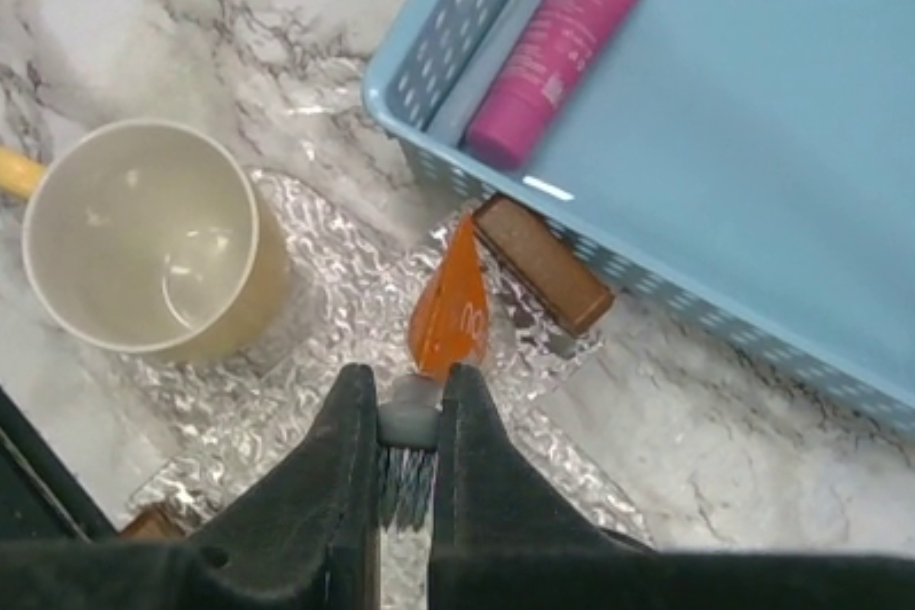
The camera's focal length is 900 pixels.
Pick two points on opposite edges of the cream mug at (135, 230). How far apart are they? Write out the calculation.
True size ≈ 8.3 cm
Edges: (115, 125), (161, 359)
Apparent size = √((161 - 115)² + (359 - 125)²) = 238 px
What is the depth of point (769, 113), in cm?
41.4
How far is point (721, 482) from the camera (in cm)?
38.6
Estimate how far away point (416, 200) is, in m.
0.411
